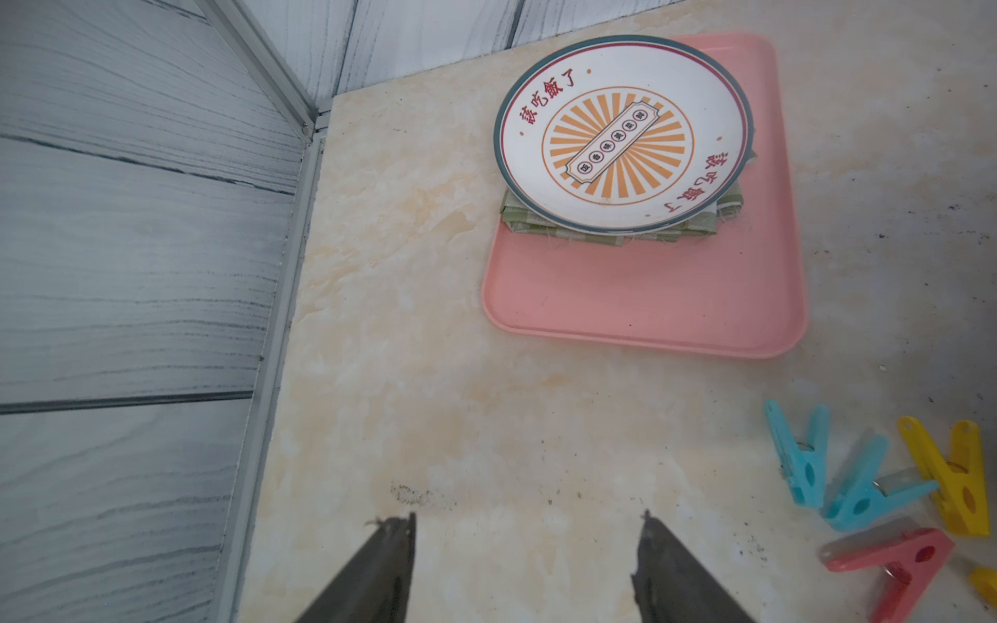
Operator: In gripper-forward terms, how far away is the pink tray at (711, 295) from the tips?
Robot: Roughly 6.5 in.
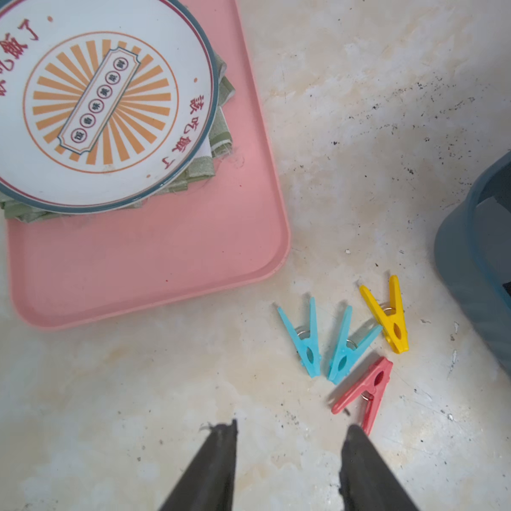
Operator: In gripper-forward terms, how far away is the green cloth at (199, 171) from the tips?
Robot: Roughly 7.0 in.
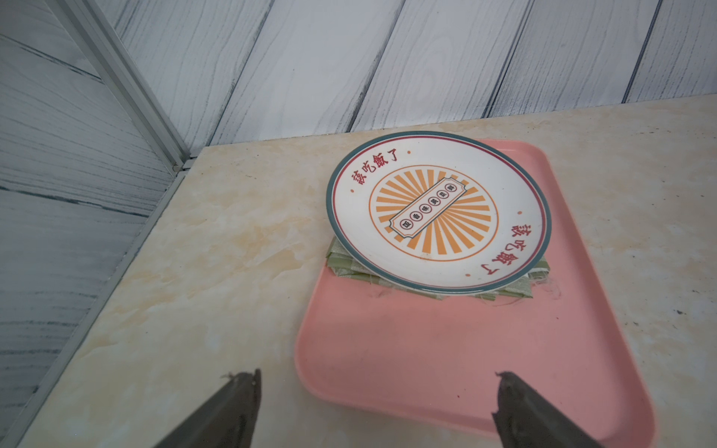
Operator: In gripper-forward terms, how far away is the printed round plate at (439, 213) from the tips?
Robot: Roughly 6.2 in.
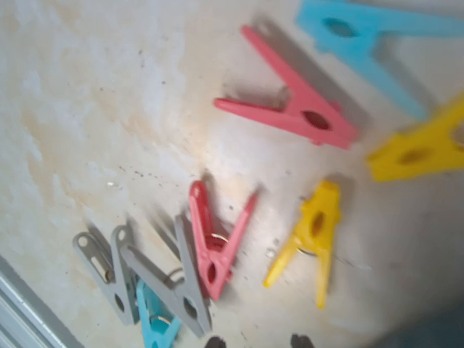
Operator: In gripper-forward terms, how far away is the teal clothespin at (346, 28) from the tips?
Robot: Roughly 1.8 in.
